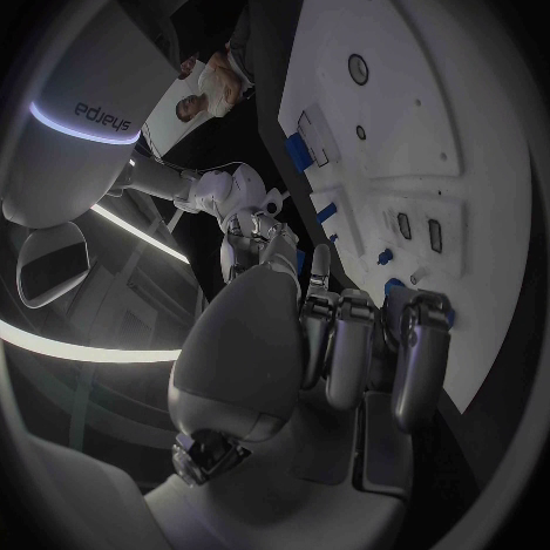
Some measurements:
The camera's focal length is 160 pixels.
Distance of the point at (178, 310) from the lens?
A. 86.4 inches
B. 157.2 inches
A.

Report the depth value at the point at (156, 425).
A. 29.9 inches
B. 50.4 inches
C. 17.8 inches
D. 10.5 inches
B.

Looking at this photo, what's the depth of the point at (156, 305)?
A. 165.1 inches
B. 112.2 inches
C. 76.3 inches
C.

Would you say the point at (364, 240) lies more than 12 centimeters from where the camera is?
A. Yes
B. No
A.

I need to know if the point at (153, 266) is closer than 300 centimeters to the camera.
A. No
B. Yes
B.

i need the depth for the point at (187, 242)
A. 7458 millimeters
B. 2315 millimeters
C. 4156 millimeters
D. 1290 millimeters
D.

